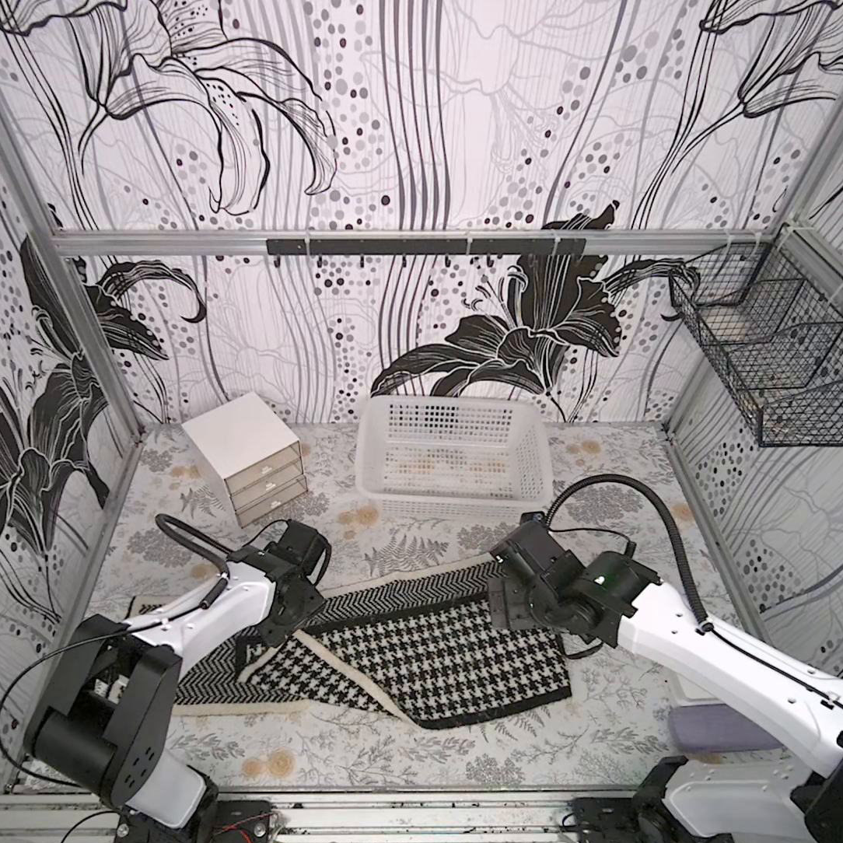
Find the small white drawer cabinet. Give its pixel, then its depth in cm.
(257, 463), 99.8 cm
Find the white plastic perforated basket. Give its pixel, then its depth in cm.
(421, 457), 116.8 cm
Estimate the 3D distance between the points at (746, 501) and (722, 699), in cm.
69.4
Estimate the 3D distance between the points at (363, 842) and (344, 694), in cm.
18.7
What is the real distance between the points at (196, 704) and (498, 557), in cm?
53.2
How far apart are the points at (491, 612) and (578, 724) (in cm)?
25.9
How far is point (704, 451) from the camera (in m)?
1.183
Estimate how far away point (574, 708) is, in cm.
85.4
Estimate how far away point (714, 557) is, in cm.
104.4
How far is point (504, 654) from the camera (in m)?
0.882
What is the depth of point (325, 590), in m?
0.985
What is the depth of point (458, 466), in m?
1.155
